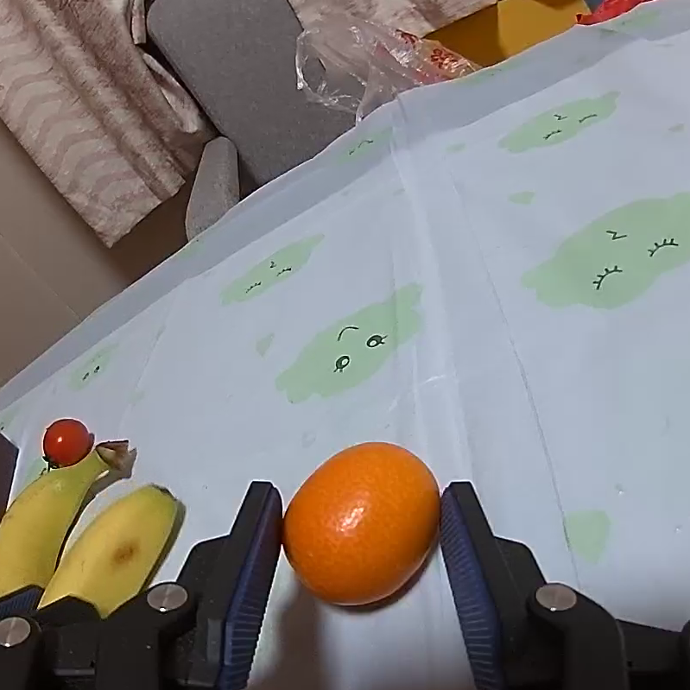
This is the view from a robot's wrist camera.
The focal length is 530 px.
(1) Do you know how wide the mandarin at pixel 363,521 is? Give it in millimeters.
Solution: 40
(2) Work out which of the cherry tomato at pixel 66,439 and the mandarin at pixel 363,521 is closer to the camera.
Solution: mandarin
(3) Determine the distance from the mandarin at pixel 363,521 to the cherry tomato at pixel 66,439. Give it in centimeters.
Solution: 23.4
